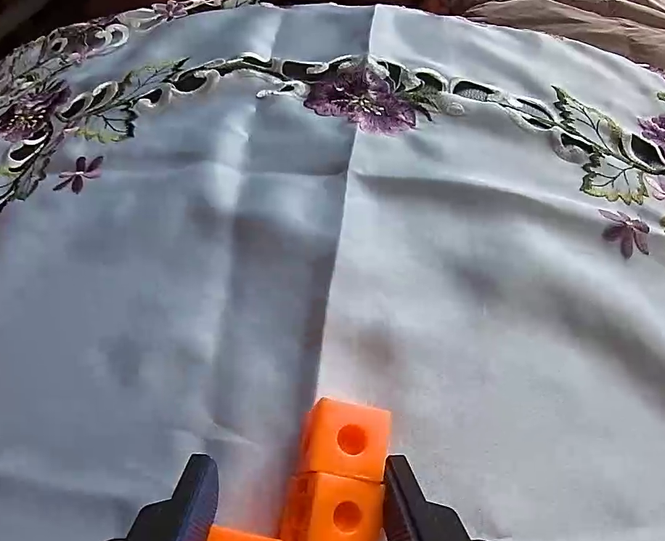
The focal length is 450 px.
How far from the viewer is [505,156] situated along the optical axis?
0.655ft

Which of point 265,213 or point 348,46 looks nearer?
point 265,213

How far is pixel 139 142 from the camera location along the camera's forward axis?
207 mm

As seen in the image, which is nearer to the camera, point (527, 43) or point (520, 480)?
point (520, 480)

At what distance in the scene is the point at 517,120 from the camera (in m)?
0.217

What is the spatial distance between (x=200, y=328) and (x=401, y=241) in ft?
0.261

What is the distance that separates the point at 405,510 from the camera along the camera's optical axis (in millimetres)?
87

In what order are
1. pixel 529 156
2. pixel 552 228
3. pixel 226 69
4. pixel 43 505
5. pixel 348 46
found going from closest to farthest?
pixel 43 505, pixel 552 228, pixel 529 156, pixel 226 69, pixel 348 46

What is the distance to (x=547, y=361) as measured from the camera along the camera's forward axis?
14.0 centimetres

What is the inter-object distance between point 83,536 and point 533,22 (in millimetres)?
520

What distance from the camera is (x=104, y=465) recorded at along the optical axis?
0.118 meters

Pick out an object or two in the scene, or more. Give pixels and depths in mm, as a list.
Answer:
- white embroidered tablecloth [445,248]: 166 mm

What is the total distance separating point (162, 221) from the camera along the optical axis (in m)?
0.174

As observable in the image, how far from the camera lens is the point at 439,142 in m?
0.203

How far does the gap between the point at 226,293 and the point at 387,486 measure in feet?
0.285

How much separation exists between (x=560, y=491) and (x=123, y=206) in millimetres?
202

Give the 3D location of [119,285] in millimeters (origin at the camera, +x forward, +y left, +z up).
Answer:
(157, 81, -4)

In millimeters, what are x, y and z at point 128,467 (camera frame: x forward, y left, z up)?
(118, 63, -59)
